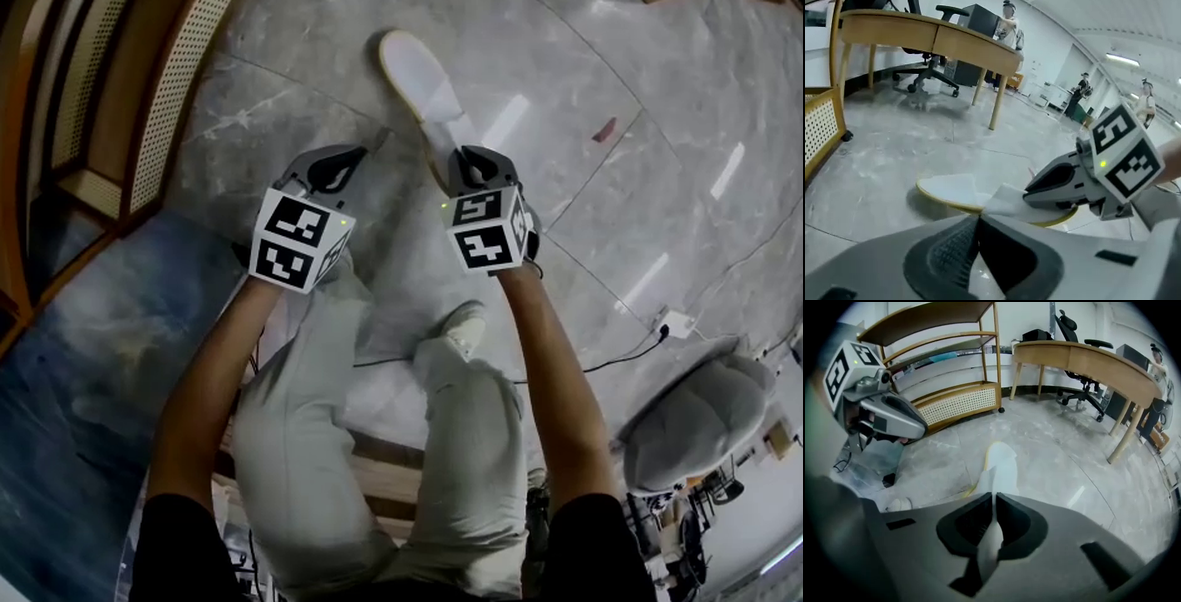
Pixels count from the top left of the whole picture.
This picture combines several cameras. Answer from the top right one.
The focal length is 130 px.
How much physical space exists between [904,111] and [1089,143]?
0.765 metres

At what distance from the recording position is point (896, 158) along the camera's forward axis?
1.154 feet

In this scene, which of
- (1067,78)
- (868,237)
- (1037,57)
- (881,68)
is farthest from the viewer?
(1067,78)

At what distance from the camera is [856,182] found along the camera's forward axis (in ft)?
0.747

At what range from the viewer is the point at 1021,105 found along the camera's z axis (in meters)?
2.183

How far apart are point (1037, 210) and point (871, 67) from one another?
1.185m

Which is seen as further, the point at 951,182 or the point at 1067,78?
the point at 1067,78

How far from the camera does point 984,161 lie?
0.525 metres

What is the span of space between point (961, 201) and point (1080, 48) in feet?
23.917

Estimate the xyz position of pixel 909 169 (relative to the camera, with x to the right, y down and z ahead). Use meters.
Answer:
(-0.246, 0.060, 0.340)

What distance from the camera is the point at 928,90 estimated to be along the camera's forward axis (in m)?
1.044

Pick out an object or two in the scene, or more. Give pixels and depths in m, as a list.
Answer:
- slipper (953, 190): 0.241 m

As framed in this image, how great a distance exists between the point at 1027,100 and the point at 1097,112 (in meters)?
4.767

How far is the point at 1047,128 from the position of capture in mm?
1492

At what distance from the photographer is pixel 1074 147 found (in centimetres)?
136.3

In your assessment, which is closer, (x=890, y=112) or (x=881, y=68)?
(x=890, y=112)

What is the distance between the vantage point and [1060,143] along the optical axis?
120.8cm

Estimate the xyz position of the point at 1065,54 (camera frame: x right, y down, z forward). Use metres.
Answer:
(3.062, -3.856, 4.403)
